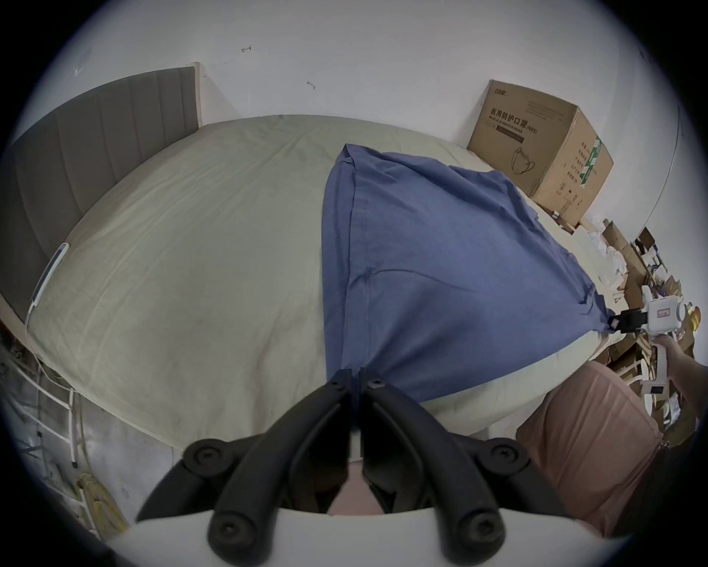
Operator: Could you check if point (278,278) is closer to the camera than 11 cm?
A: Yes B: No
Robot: B
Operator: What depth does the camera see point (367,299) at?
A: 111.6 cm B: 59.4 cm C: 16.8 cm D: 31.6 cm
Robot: C
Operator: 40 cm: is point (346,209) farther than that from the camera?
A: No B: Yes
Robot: A
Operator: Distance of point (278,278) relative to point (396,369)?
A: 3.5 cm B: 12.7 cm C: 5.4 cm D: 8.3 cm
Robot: B
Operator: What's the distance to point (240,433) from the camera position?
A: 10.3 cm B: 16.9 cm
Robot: A
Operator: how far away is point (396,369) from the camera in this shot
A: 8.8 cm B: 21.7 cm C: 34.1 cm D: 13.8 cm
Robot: D
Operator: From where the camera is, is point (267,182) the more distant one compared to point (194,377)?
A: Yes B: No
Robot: A
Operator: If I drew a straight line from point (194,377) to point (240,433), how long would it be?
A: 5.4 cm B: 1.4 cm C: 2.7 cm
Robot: A
